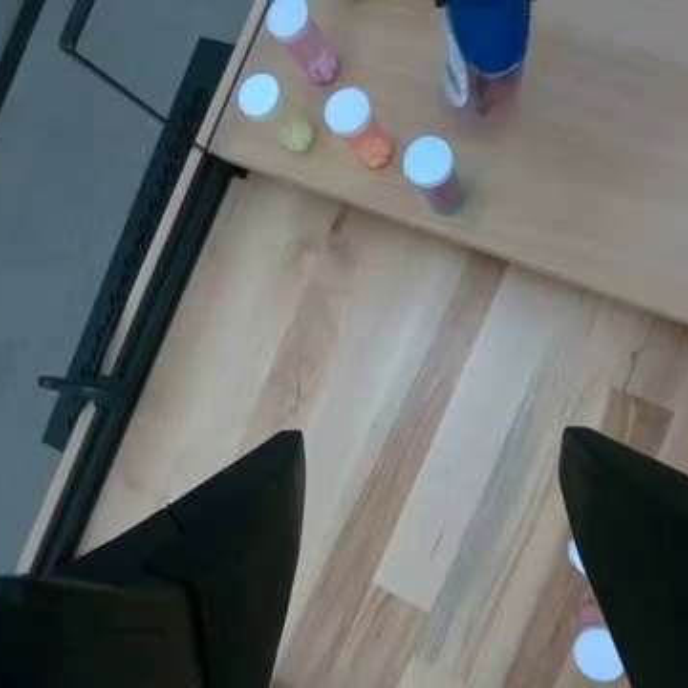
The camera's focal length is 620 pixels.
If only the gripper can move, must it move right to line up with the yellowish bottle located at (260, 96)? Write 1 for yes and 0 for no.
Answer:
0
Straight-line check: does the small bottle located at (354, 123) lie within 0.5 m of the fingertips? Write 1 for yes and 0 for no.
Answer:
1
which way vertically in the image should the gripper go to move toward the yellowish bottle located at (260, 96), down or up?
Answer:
up
